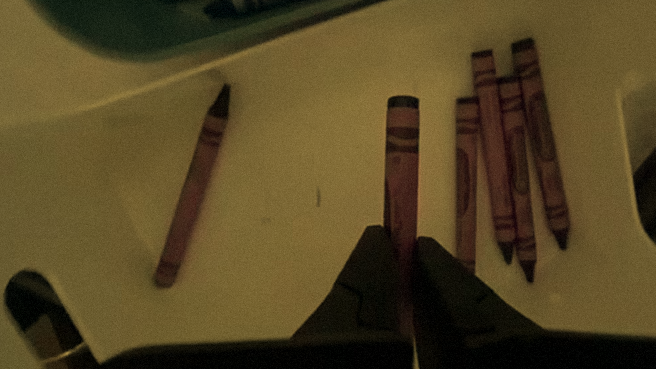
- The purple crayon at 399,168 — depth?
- Close to 3.9 inches.
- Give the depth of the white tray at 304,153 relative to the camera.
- Approximately 7.0 inches.
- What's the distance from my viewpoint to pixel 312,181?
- 7.2 inches from the camera.
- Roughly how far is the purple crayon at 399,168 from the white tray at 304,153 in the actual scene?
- About 3.3 inches apart.
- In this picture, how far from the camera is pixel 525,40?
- I'd say 6.3 inches.
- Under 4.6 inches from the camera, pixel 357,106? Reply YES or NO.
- NO
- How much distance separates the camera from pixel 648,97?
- That's 6.5 inches.
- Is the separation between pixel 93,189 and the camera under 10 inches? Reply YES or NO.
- YES
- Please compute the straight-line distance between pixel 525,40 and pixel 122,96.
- approx 6.1 inches
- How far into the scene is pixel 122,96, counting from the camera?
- About 6.7 inches from the camera.
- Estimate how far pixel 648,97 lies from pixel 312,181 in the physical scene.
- My estimate is 5.6 inches.
